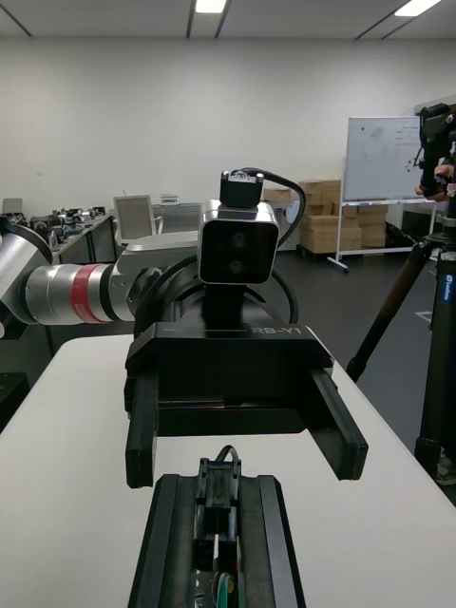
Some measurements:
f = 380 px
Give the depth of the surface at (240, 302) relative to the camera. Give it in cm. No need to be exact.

It's roughly 25 centimetres from the lens.

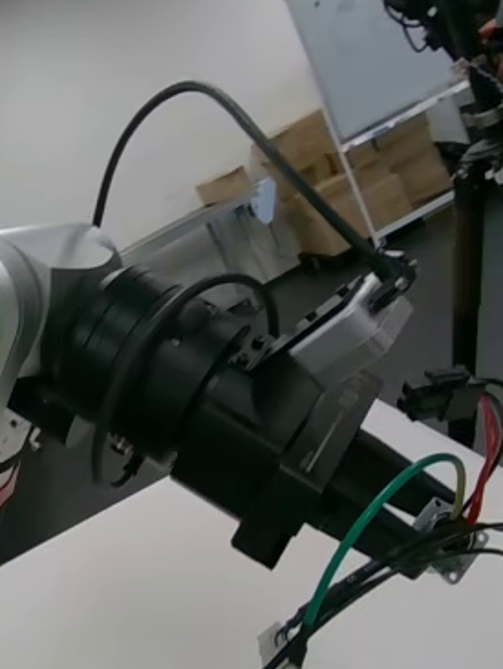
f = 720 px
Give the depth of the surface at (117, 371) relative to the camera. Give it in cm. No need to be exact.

It's roughly 32 centimetres from the lens.

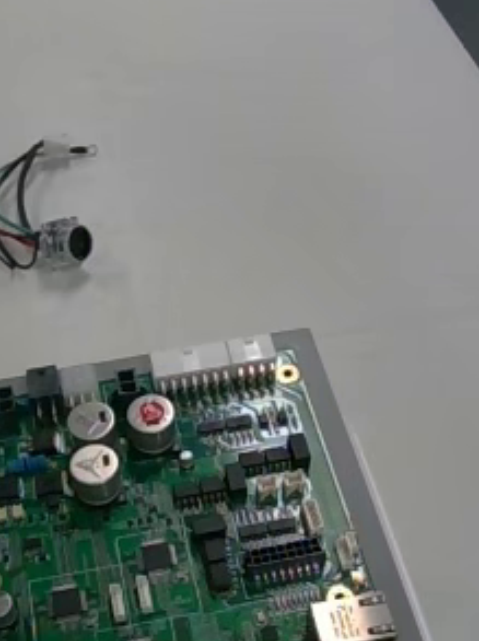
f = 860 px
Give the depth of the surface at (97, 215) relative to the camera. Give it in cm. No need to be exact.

It's roughly 65 centimetres from the lens.

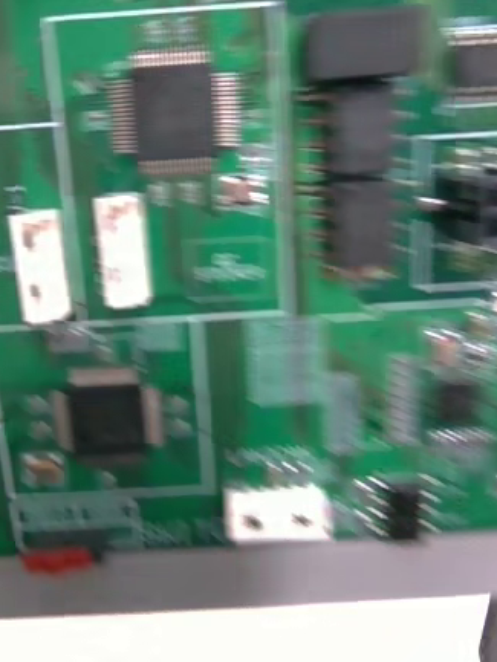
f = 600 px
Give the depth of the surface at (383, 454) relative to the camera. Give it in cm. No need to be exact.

It's roughly 8 centimetres from the lens.

